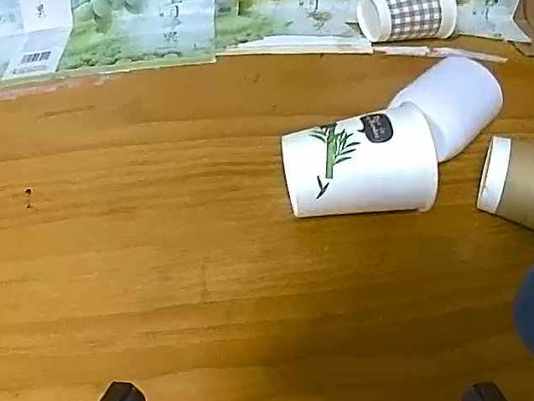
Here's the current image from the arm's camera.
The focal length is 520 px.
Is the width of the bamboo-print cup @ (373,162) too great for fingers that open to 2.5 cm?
Yes
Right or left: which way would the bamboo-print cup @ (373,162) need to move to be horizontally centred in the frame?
Left
